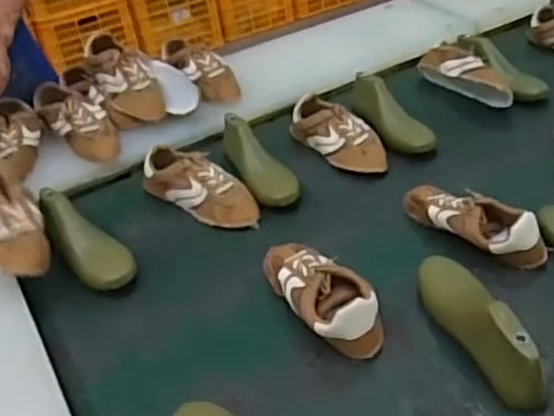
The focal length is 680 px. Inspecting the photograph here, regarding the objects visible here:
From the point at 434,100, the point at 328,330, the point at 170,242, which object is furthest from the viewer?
the point at 434,100

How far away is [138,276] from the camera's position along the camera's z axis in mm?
1001

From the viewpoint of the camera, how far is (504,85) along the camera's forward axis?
45.66 inches

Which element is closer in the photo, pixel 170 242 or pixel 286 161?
pixel 170 242

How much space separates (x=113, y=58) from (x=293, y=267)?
596 mm

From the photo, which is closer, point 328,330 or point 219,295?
point 328,330

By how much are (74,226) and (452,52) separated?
0.762m

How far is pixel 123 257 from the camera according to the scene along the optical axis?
0.970 metres

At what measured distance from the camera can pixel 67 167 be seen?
1.162m

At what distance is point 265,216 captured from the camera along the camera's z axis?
1.068m

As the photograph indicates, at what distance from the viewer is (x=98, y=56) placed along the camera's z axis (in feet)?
4.151

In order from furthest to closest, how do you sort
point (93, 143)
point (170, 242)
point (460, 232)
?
1. point (93, 143)
2. point (170, 242)
3. point (460, 232)

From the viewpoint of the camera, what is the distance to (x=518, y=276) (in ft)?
2.881

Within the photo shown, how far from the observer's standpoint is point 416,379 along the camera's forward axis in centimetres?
78.2

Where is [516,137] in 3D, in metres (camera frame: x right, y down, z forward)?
(0.405, -0.119, 1.129)

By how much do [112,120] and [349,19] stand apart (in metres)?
0.610

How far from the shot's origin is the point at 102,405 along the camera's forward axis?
806 mm

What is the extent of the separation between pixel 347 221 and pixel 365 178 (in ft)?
0.346

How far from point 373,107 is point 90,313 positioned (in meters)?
0.578

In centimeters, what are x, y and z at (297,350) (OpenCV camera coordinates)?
(2.6, 17.8, 85.9)

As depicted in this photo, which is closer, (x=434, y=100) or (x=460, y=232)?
(x=460, y=232)

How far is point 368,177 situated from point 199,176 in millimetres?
269

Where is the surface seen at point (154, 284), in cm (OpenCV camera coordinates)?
(-17.3, 10.9, 99.3)
